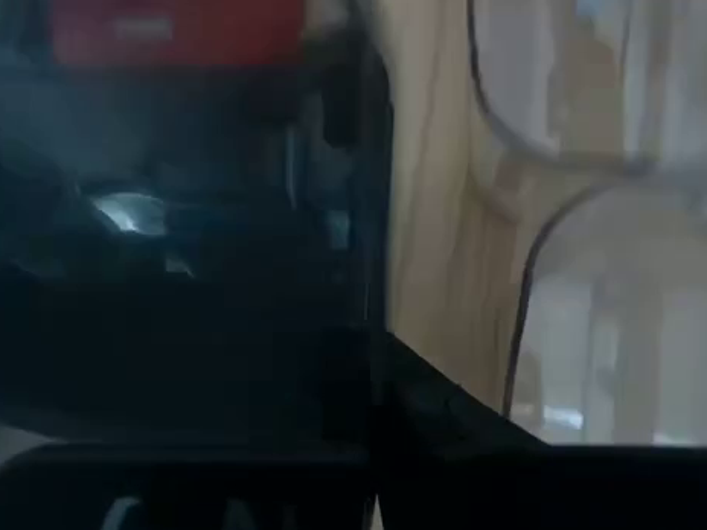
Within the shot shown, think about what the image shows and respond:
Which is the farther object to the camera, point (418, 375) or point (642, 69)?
point (642, 69)

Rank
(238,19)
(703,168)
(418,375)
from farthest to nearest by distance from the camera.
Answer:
(238,19) > (703,168) > (418,375)

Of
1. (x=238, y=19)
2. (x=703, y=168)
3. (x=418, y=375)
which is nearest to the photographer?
(x=418, y=375)

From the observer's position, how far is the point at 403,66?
256 mm

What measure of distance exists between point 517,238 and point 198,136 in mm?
173

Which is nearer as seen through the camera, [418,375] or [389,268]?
[418,375]

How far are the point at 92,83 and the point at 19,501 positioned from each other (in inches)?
11.57

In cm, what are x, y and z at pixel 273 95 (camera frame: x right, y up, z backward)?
(-4.3, 9.1, -26.3)

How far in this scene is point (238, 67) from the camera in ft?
0.873

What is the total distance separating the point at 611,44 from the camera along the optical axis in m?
0.244

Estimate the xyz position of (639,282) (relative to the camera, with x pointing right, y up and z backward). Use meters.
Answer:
(0.127, -0.008, -0.227)

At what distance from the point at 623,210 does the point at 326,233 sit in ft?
0.457

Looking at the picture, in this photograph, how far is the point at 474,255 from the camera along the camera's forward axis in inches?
9.34

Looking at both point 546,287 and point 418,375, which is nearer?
point 418,375

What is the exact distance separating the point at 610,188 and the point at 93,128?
27.0cm

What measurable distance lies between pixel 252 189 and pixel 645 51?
0.202 metres

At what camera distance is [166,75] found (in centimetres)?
26.9

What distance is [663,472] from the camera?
3.7cm

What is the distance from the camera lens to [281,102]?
0.262 metres

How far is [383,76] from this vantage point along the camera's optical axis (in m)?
0.259

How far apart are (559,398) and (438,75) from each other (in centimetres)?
16.5

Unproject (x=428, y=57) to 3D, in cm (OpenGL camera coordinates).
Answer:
(3.8, 10.6, -25.5)

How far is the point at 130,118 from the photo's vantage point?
26.8cm
